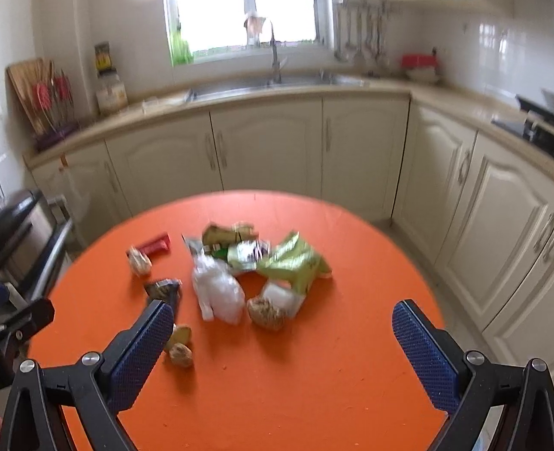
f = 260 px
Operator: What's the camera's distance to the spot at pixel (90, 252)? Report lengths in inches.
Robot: It's 14.2in away.
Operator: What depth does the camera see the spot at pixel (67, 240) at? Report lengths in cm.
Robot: Maybe 68.3cm.
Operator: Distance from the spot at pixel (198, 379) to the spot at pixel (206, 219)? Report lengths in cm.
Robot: ~25.4cm
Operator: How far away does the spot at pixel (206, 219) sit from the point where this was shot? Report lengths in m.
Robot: Approximately 0.407m.
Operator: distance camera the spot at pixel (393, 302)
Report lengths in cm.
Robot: 25.6cm.
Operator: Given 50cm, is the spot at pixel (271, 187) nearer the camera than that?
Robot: No.
